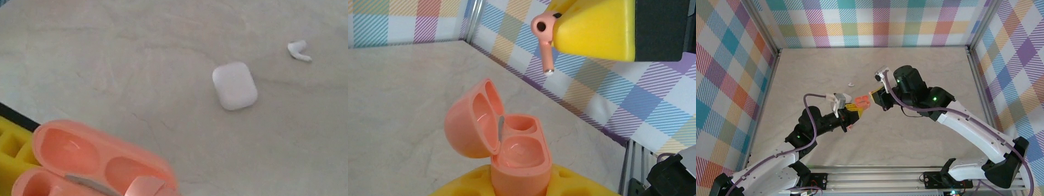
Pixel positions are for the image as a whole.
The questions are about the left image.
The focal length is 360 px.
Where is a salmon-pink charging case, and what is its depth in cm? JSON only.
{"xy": [68, 187], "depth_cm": 14.3}
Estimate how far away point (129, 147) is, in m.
0.14
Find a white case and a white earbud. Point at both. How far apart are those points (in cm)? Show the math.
White case: pixel (235, 85), depth ≈ 42.0 cm
White earbud: pixel (297, 50), depth ≈ 43.6 cm
Difference in the image plane ≈ 9.1 cm
Depth difference = 43.6 − 42.0 = 1.6 cm
Straight-line distance = √(difference in the image plane² + depth difference²) = √(9.1² + 1.6²) = 9.2 cm
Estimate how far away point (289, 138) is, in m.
0.39
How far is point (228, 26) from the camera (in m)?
0.49
